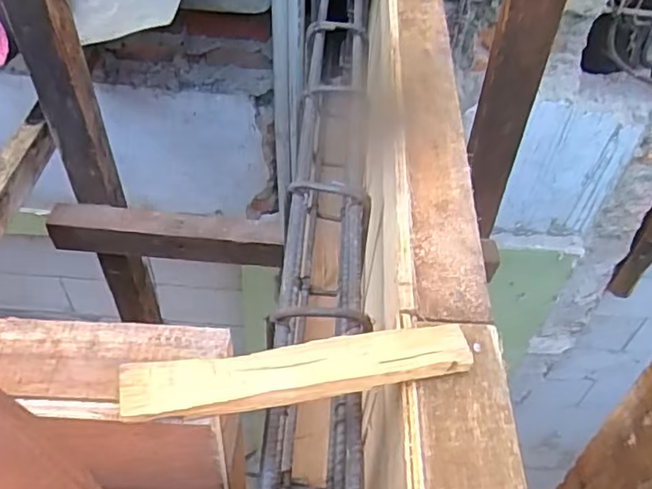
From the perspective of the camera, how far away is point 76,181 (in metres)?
0.986

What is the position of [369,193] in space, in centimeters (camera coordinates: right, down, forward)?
(4.2, -4.8, 56.0)

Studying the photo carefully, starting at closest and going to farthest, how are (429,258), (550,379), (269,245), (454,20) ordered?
(429,258) < (269,245) < (454,20) < (550,379)

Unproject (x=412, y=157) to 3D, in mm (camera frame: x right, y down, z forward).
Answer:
(76, -77, 517)

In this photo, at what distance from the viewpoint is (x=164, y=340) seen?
0.375 m

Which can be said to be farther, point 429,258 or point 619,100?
point 619,100

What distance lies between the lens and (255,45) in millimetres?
1215

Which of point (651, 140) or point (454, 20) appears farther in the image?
point (651, 140)

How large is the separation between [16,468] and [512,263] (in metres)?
1.451

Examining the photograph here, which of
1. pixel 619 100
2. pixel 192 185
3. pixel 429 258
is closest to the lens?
pixel 429 258

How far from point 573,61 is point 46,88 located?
0.965m

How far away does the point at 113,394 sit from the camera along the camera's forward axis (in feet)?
1.134

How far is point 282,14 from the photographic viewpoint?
113.6 cm

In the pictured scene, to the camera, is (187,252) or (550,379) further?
(550,379)

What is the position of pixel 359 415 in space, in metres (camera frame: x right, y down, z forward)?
(0.023, 0.120, 0.412)

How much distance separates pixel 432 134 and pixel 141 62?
2.860 ft

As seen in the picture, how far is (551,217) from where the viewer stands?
4.758ft

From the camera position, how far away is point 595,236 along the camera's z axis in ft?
4.876

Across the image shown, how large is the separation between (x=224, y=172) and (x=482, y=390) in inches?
43.22

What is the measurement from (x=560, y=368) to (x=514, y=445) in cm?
176.1

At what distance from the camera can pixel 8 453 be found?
231 mm

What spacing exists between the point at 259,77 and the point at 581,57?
0.649m

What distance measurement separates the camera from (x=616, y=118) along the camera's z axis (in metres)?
1.261
